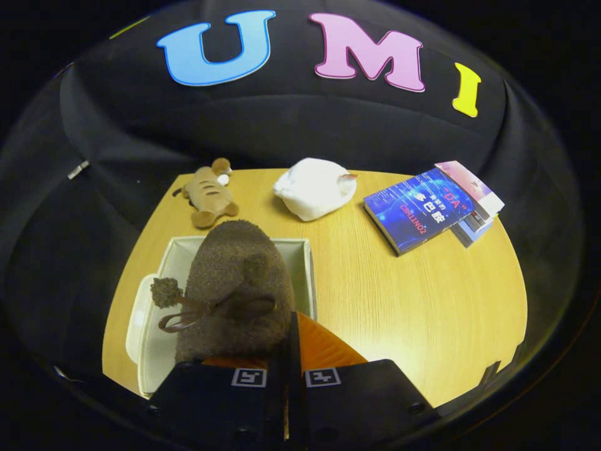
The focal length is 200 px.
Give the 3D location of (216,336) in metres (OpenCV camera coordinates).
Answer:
(-0.046, 0.071, 0.092)

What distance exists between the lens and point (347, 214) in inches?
19.09

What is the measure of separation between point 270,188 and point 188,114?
1.282ft

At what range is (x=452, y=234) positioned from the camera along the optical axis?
17.09 inches

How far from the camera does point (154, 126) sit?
48.8 cm

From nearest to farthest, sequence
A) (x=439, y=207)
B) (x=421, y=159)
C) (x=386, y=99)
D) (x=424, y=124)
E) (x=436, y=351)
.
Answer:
(x=436, y=351) < (x=439, y=207) < (x=386, y=99) < (x=424, y=124) < (x=421, y=159)

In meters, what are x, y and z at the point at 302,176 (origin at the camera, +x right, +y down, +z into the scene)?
(0.004, -0.116, 0.413)

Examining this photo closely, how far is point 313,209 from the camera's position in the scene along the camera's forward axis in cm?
42.6

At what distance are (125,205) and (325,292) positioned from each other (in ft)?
2.939

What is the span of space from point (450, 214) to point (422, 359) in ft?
1.171

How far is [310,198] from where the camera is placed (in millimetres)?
406

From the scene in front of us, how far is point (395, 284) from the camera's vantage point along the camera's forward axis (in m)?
0.362

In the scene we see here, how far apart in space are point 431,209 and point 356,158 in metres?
0.343

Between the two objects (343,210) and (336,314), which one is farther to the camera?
(343,210)

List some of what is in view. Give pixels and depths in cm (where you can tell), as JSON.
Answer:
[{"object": "open storage box", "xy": [307, 263], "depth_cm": 22.2}, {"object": "shoe", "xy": [236, 288]}, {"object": "wooden counter", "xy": [431, 300], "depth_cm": 32.7}, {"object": "small striped tiger toy", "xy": [206, 193], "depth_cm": 46.3}]

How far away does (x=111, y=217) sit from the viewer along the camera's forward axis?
1.950 ft

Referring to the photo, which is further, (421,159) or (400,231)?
(421,159)

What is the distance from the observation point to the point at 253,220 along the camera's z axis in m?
0.481
